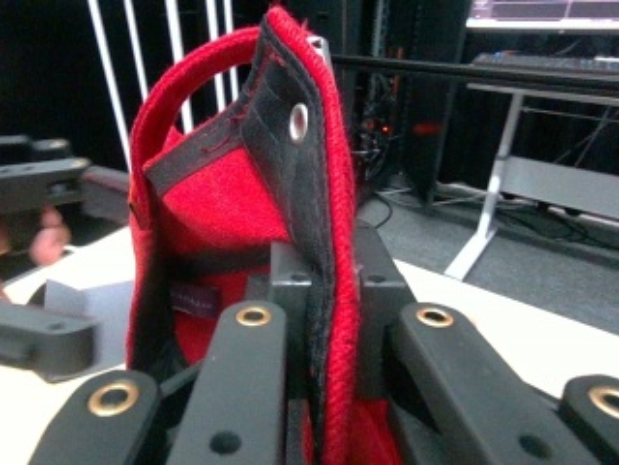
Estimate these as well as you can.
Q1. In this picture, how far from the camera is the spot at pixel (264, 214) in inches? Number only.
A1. 4.3

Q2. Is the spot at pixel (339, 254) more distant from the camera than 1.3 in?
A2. Yep.

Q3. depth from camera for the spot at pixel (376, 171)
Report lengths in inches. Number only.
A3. 85.9

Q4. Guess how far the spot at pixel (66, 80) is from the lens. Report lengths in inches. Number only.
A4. 45.9

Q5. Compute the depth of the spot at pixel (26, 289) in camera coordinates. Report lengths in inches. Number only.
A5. 22.6

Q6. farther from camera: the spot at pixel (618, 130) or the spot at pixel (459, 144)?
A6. spot at pixel (459, 144)

